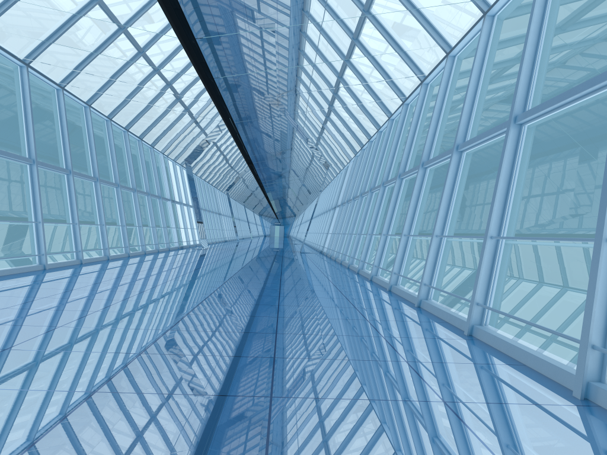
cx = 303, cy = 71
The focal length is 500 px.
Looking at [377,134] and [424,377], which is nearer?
[424,377]

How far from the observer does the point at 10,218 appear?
30501 millimetres

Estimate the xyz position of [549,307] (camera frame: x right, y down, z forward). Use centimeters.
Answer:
(1466, 1409, 2986)

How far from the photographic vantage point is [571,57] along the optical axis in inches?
1603

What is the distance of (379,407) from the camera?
110 inches

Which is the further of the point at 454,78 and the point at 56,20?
the point at 454,78

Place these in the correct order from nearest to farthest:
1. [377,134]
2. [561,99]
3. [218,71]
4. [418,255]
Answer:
[561,99] < [218,71] < [377,134] < [418,255]

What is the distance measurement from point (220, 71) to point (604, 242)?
6643mm

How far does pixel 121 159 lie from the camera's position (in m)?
33.7

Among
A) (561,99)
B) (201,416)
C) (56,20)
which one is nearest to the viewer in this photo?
(201,416)

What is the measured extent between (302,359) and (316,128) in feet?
38.7

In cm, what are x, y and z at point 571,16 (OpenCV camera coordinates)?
(2283, -469, 4282)

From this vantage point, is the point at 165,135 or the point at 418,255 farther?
the point at 418,255

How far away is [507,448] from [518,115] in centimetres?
385

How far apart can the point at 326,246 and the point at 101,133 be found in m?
18.3

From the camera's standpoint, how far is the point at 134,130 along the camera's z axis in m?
18.8

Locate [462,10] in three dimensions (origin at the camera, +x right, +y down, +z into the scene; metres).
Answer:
(2.53, -0.96, 7.99)

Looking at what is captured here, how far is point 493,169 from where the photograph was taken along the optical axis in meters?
29.5

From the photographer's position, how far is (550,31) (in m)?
41.3

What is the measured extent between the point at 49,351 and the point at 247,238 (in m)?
60.0

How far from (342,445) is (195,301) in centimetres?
487

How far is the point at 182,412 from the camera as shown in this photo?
2.62m

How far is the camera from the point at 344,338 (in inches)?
182
